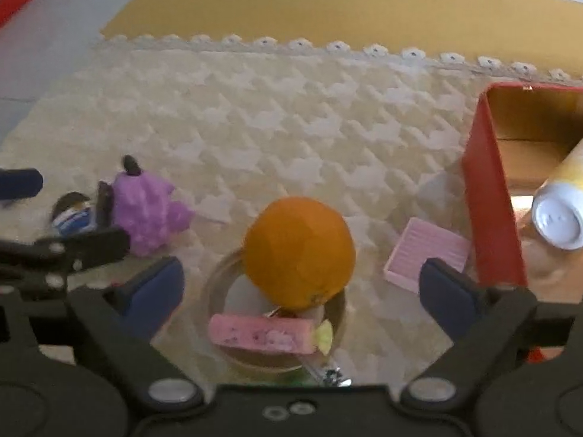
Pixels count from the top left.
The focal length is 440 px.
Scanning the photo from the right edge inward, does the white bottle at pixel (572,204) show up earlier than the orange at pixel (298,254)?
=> Yes
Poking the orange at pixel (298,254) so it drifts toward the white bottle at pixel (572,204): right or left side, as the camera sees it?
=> Left
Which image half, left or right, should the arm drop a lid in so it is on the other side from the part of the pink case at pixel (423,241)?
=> Left
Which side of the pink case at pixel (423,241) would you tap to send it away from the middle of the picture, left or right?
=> Left
